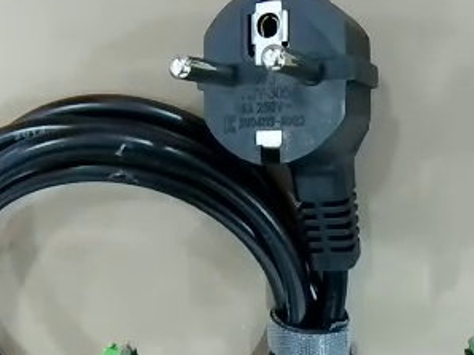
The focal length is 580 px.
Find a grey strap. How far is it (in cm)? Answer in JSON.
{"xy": [310, 349], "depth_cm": 14.7}
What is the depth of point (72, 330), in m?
0.16
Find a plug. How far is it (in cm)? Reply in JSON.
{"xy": [285, 75], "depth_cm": 11.1}
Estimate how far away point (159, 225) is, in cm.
15.5
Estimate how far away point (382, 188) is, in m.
0.16
